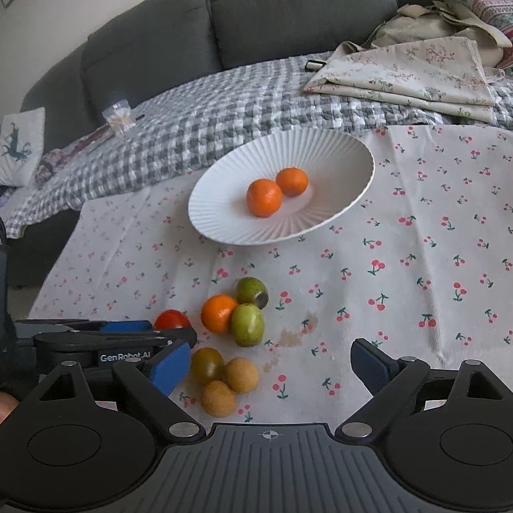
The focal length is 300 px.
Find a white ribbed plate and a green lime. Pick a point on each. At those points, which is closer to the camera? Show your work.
White ribbed plate: at (337, 163), depth ≈ 31.9 cm
Green lime: at (251, 291), depth ≈ 24.7 cm
Comparison: 24.7 < 31.9
Answer: green lime
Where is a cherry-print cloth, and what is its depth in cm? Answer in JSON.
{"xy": [460, 255], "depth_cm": 22.4}
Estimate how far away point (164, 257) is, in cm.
34.9
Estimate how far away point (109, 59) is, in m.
0.76
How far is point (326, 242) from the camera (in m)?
0.28
